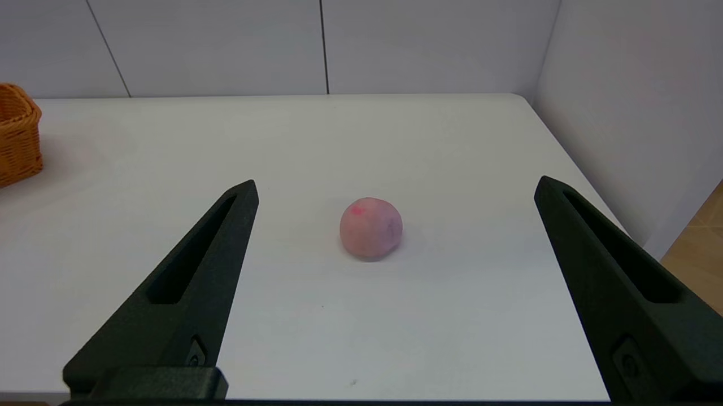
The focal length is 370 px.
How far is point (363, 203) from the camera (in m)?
0.33
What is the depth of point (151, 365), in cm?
6.2
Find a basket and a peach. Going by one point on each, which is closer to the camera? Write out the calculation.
Basket: at (17, 135), depth ≈ 43.5 cm
Peach: at (370, 228), depth ≈ 32.0 cm
Depths: 32.0 < 43.5
Closer to the camera: peach
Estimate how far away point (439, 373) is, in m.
0.26
